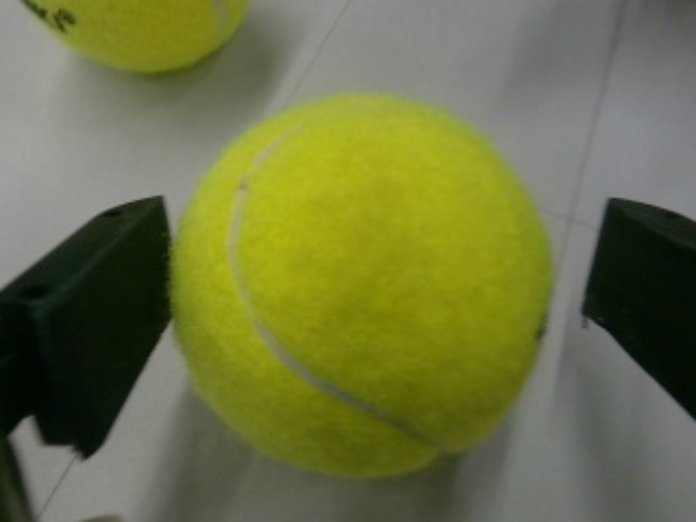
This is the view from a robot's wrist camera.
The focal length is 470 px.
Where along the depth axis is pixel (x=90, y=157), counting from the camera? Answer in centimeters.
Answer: approximately 13.9 centimeters
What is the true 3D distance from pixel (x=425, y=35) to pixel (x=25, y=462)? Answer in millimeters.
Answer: approximately 169 millimeters
